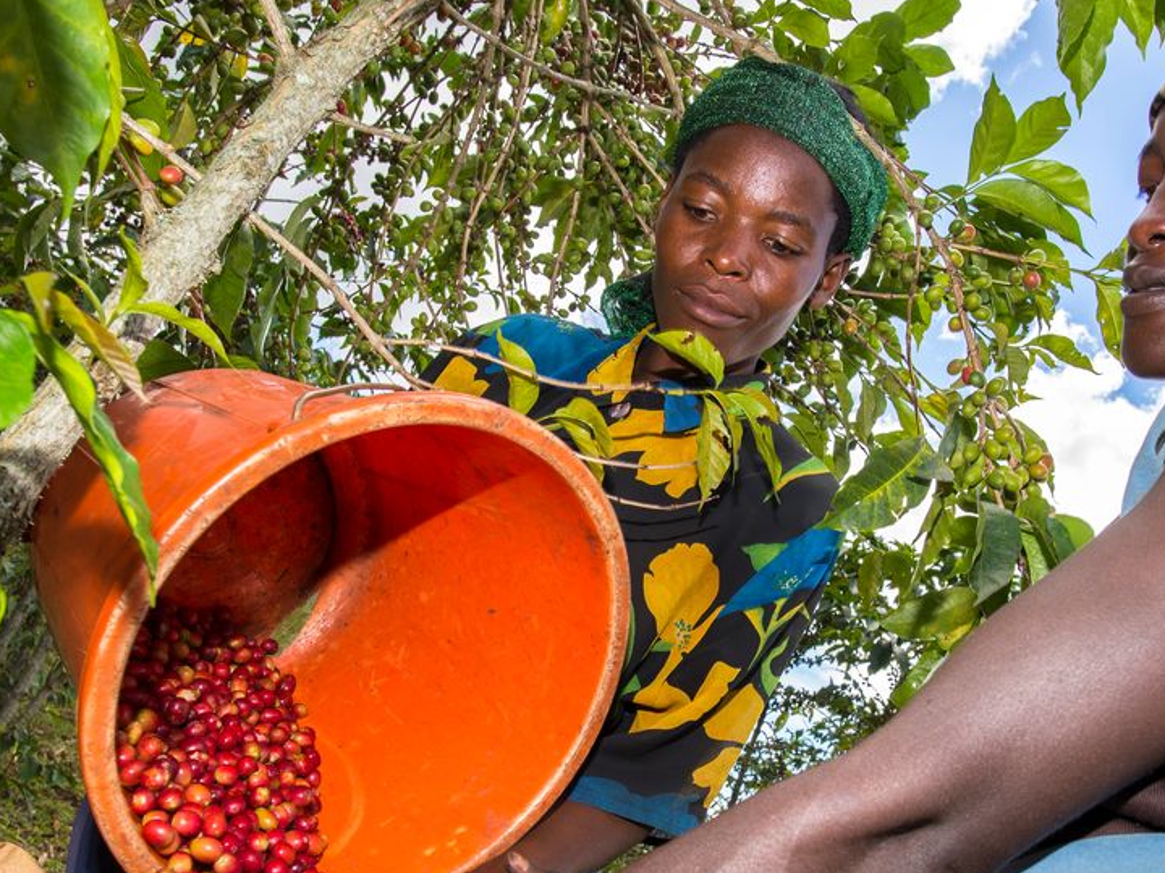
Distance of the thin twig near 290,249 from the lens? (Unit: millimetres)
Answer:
Roughly 792 mm from the viewpoint.
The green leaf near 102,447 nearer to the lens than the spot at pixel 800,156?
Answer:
Yes.
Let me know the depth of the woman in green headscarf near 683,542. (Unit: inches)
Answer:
Roughly 47.9 in from the viewpoint.
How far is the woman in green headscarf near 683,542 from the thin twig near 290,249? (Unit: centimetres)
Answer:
52.2 cm
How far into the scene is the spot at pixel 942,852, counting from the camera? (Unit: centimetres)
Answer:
It's 63.5 cm away.
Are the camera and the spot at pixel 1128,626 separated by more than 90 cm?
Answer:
No.
